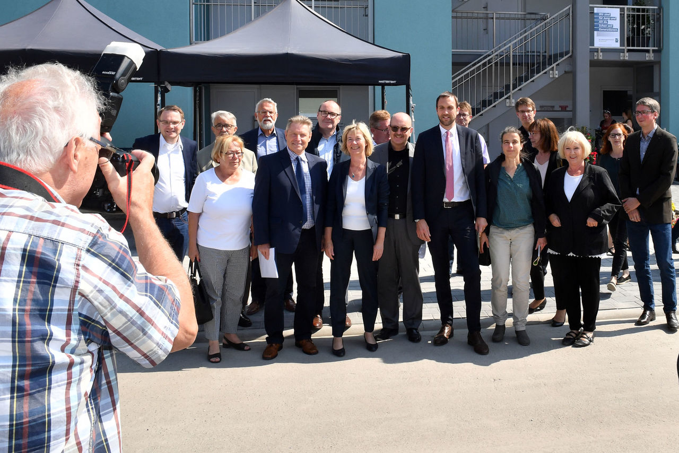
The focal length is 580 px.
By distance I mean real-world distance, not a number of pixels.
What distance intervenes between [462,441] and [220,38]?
6.26 meters

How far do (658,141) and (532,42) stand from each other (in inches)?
497

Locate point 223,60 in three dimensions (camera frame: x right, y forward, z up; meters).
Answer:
(-1.45, 7.30, 2.08)

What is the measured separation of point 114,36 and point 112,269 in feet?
24.9

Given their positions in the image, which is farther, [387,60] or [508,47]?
[508,47]

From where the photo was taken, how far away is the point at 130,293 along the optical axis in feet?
4.47

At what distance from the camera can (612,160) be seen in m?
6.94

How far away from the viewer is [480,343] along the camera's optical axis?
16.6 ft

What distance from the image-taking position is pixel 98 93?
1771 millimetres

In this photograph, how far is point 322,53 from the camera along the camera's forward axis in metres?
7.36

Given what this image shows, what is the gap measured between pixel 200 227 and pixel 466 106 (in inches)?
159

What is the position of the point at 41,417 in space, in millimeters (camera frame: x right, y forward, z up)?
(-646, 1267, -413)

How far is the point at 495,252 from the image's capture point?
5406 millimetres

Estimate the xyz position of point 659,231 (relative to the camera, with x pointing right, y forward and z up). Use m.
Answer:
(3.06, 5.59, -0.05)

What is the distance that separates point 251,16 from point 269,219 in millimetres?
11040

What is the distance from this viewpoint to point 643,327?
5582 millimetres

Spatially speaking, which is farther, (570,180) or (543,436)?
(570,180)

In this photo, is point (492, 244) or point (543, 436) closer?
point (543, 436)

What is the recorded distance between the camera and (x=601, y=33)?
1634cm

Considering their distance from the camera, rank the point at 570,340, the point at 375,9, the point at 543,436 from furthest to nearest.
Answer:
the point at 375,9
the point at 570,340
the point at 543,436

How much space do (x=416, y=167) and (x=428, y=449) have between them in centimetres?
271

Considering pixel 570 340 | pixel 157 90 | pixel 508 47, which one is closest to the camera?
pixel 570 340

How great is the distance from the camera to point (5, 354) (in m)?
1.23
